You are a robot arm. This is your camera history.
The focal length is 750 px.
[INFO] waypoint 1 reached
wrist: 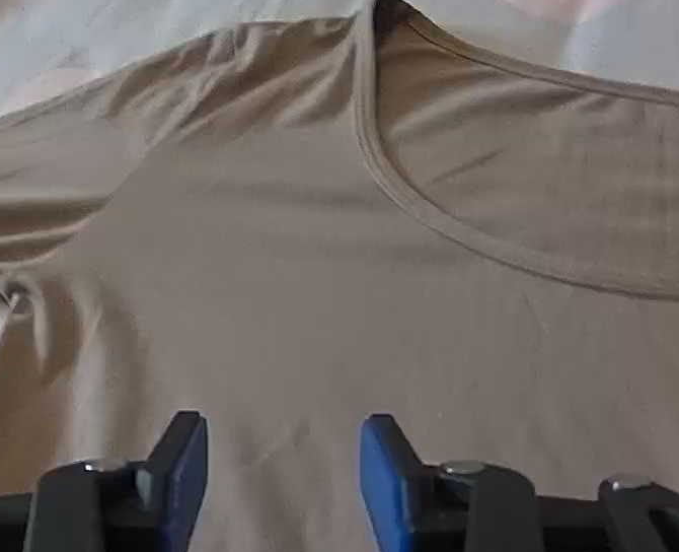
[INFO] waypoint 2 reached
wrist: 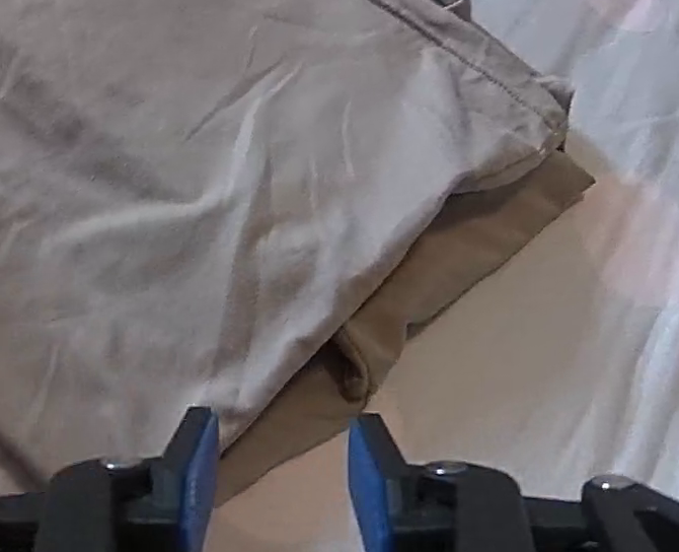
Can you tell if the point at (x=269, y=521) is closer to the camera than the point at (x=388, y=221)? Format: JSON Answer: {"value": true}
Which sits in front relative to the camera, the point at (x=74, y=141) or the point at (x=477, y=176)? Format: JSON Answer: {"value": "point at (x=74, y=141)"}
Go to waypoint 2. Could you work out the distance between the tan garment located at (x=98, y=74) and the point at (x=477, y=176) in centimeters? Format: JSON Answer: {"value_cm": 15.3}
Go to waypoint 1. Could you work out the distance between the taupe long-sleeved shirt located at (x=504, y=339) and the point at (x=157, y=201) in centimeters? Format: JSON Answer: {"value_cm": 15.2}
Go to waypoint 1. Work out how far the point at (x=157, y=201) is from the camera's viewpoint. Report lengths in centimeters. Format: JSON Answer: {"value_cm": 30.4}
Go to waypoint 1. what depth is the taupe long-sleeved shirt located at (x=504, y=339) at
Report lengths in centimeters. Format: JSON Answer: {"value_cm": 23.7}
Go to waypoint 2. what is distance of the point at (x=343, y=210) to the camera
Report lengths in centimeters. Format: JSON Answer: {"value_cm": 27.9}
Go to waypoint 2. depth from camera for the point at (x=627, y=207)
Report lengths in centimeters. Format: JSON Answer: {"value_cm": 32.8}
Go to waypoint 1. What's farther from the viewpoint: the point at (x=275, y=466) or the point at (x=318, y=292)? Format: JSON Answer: {"value": "point at (x=318, y=292)"}
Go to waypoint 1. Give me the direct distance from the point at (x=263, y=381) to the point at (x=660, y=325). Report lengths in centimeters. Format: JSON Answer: {"value_cm": 12.9}
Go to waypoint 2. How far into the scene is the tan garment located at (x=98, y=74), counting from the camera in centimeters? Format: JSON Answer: {"value_cm": 27.1}
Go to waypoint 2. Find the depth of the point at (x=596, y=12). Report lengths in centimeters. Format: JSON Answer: {"value_cm": 38.8}
